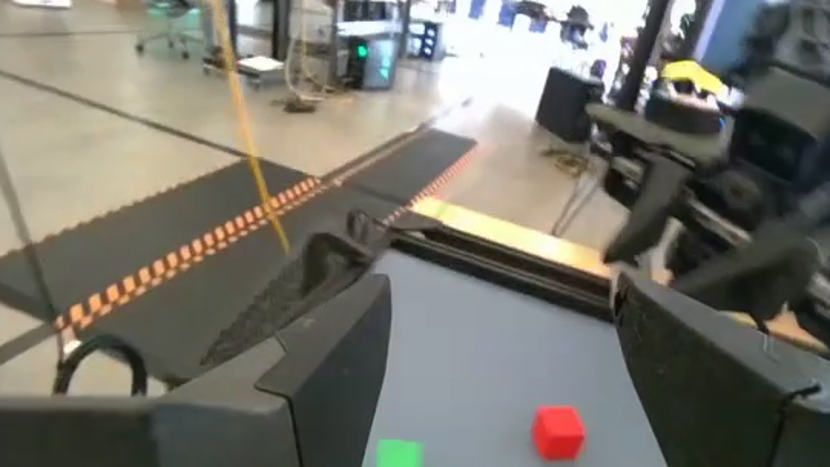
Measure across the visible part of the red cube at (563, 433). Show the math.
Physical size ≈ 4.2 cm
Edges: (533, 433), (585, 433)
Apparent size = 585 - 533 = 52 px
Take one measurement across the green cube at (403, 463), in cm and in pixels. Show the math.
Physical size ≈ 3.2 cm
Edges: (376, 463), (424, 463)
Apparent size = 424 - 376 = 48 px
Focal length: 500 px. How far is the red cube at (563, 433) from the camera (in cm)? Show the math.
Depth = focal length * physical size / apparent size = 500 * 4.2 / 52 = 40.4 cm
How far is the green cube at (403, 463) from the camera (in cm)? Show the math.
Depth = focal length * physical size / apparent size = 500 * 3.2 / 48 = 33.3 cm
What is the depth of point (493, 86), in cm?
536.0
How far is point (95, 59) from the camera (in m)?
3.88
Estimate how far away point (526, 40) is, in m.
5.18
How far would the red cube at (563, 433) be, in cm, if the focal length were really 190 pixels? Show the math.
Depth = focal length * physical size / apparent size = 190 * 4.2 / 52 = 15.3 cm
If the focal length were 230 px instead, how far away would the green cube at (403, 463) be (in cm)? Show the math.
Depth = focal length * physical size / apparent size = 230 * 3.2 / 48 = 15.3 cm
